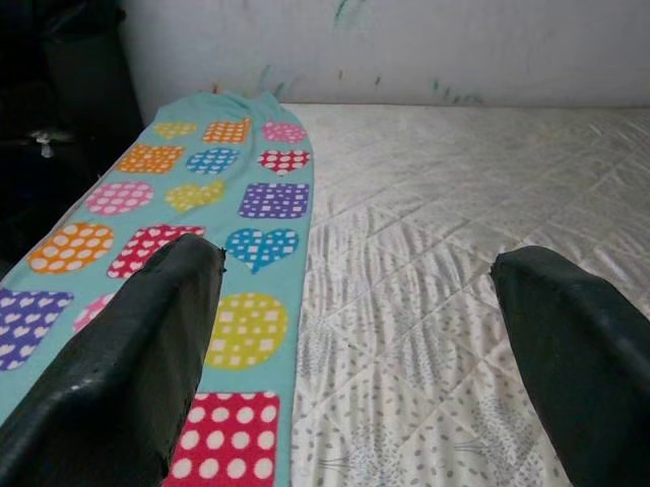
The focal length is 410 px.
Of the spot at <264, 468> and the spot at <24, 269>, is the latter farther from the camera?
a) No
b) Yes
b

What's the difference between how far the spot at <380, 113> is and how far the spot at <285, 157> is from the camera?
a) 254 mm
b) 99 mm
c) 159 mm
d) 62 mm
a

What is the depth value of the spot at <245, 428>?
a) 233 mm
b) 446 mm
b

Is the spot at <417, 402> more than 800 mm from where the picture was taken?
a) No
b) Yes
a

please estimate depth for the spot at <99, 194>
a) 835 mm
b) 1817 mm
a

